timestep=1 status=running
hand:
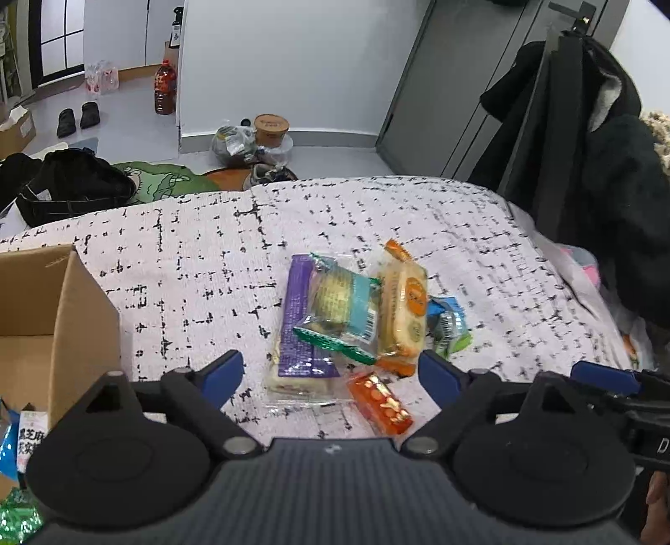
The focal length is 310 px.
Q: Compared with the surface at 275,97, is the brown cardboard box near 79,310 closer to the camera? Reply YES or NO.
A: YES
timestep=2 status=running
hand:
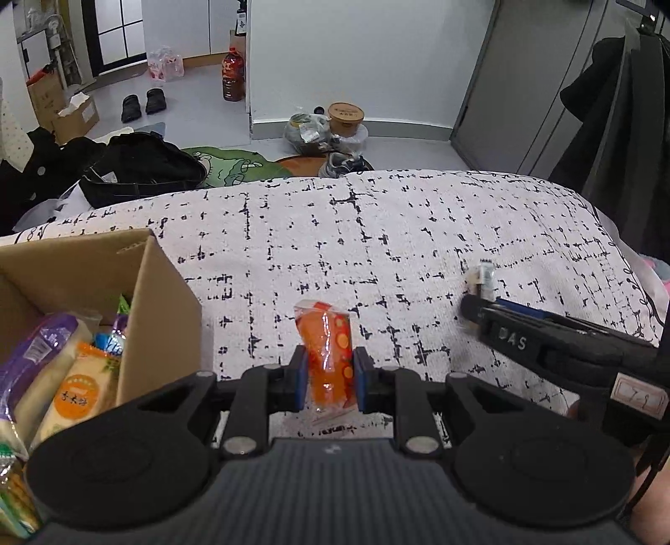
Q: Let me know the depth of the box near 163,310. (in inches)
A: Roughly 5.4 inches
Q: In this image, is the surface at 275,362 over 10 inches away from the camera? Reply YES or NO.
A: NO
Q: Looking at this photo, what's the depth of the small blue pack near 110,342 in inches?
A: Roughly 6.4 inches
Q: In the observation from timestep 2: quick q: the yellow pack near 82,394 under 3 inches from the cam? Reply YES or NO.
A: NO
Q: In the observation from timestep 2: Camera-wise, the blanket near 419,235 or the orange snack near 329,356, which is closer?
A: The orange snack
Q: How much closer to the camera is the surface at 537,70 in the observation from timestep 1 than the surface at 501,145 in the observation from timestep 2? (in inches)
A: 24.0 inches
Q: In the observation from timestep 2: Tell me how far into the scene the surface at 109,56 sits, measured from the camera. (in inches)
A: Roughly 65.6 inches
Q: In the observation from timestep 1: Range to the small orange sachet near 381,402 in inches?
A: Roughly 8.0 inches
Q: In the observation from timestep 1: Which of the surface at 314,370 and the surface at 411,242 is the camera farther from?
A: The surface at 411,242
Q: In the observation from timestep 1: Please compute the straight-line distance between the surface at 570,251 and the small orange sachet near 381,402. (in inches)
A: Roughly 14.3 inches
